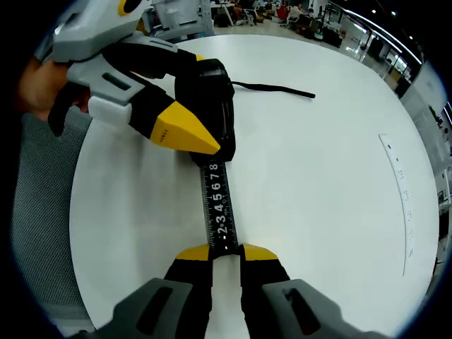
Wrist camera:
Planning a pinch grasp on the tape measure at (219, 215): how wide is it, in cm? Number only.
2.3

How far away does the tape measure at (219, 215) sit from the point where this was shot, in cm? Number only.
11.8

